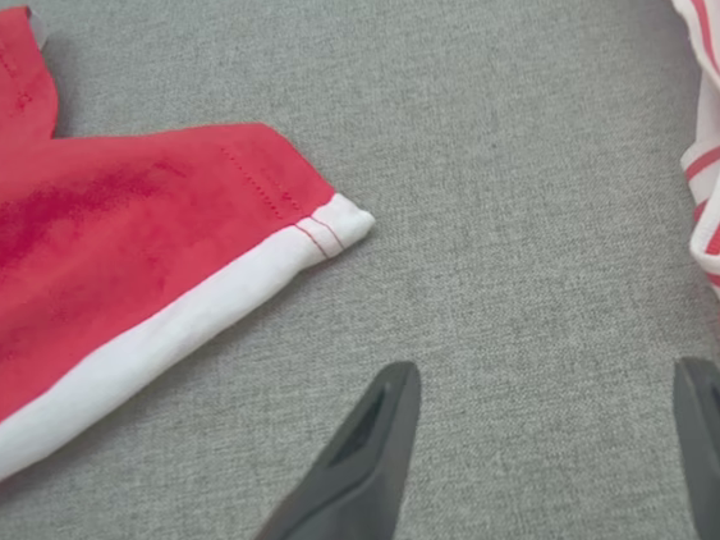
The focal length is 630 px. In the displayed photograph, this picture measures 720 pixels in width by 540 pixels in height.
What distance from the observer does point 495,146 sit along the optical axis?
0.189 metres

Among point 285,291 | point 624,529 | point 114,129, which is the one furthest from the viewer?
point 114,129

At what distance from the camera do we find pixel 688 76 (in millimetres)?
179

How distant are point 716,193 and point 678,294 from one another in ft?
0.121

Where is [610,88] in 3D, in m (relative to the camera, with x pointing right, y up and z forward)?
(0.076, 0.057, 0.187)

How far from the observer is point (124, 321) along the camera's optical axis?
7.42 inches

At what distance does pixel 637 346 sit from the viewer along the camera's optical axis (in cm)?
14.4

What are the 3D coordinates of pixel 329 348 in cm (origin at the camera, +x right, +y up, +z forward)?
(-0.8, -2.1, 17.4)

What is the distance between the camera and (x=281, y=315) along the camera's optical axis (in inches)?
7.26

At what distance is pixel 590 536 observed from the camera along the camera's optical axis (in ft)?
0.421

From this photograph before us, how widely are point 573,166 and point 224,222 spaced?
0.099 meters

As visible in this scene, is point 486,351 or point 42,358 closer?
point 486,351

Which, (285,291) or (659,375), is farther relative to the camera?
(285,291)

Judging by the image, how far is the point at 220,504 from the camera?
16.3cm

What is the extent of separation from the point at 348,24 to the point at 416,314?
4.90 inches

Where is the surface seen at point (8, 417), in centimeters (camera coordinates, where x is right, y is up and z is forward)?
(-8.6, -3.8, 18.3)

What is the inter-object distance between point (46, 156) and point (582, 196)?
0.499ft

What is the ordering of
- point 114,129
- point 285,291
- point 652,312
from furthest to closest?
point 114,129 > point 285,291 > point 652,312

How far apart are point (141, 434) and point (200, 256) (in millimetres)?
49

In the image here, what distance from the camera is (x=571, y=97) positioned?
0.190 m

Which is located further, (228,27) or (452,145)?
(228,27)

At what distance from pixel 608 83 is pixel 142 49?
0.180 metres

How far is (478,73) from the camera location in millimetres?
208
